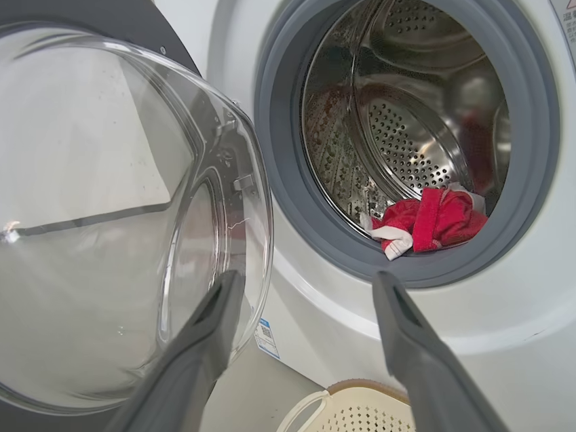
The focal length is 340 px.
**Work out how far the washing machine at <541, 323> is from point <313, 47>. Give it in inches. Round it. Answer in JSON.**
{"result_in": 15}

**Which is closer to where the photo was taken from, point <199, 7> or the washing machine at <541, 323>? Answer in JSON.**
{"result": "washing machine at <541, 323>"}

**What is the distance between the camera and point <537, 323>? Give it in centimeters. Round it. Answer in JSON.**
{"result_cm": 28}

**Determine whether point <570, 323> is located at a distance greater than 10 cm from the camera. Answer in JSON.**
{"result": true}

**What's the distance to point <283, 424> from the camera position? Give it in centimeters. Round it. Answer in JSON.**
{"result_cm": 39}

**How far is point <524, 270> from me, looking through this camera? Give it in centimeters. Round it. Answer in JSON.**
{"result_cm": 28}

